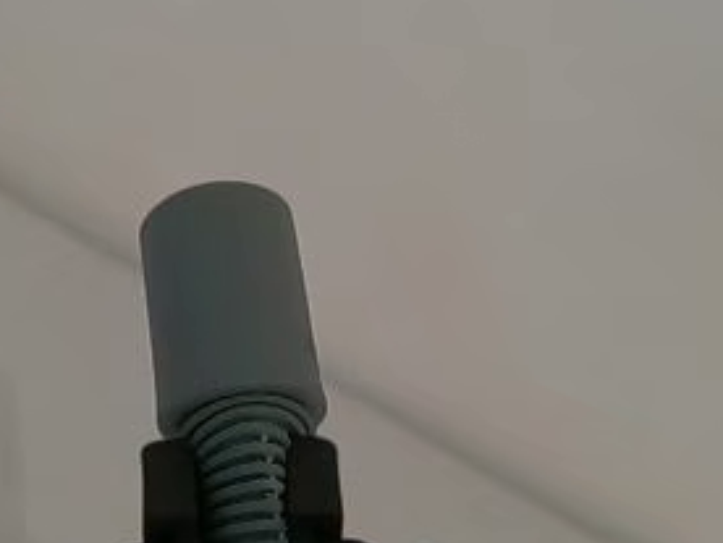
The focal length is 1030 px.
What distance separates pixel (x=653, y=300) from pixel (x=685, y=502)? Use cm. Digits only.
8.8
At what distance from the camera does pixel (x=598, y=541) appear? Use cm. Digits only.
34.7
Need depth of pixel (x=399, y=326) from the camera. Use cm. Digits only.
38.4
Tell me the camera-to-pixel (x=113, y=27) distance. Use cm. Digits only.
34.1
